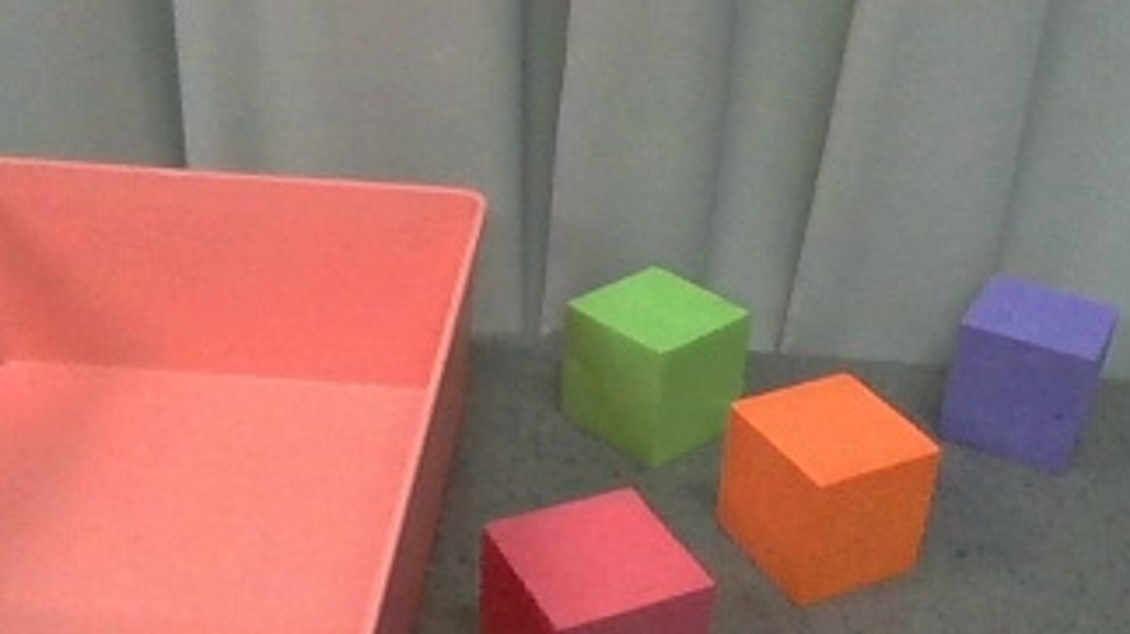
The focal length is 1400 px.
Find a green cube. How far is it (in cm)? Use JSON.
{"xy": [655, 341], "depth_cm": 61.5}
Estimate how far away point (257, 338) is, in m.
0.66
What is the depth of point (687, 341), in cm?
61.7
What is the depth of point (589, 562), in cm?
47.7
